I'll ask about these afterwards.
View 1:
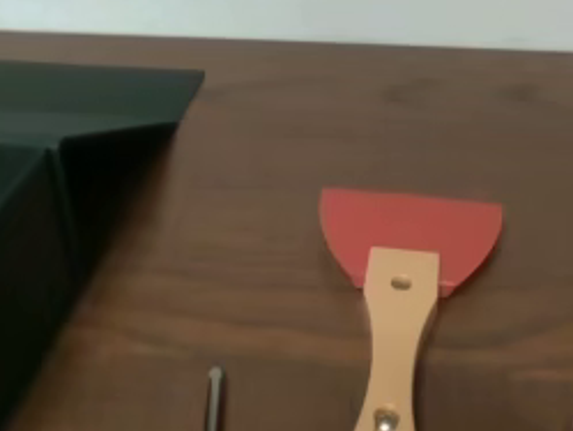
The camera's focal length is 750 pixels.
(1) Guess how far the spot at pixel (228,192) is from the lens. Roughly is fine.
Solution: 43 cm
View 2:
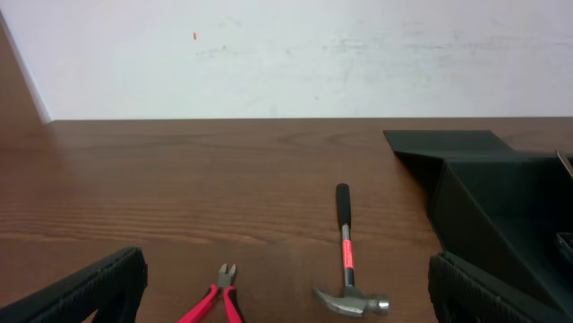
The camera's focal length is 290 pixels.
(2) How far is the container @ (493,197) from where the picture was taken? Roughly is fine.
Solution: 32 cm
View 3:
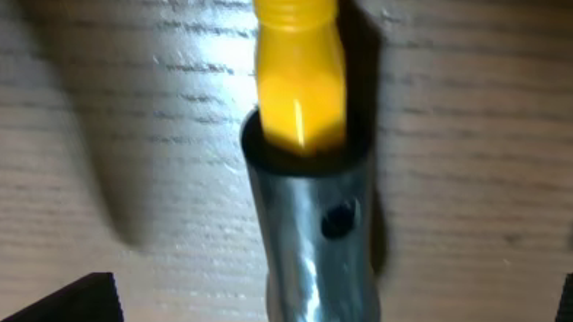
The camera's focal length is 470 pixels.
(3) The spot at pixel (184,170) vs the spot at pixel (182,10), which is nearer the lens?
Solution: the spot at pixel (182,10)
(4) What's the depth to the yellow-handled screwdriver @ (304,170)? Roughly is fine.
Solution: 6 cm
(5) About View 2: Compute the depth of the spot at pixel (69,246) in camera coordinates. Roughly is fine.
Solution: 33 cm
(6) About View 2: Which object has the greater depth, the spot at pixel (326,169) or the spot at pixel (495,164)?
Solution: the spot at pixel (326,169)
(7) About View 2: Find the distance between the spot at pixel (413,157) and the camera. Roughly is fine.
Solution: 45 cm
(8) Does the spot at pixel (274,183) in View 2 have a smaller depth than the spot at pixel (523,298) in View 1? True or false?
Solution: false
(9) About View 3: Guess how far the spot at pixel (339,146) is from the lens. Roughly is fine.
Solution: 6 cm
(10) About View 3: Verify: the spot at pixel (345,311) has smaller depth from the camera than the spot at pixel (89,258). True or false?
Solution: true
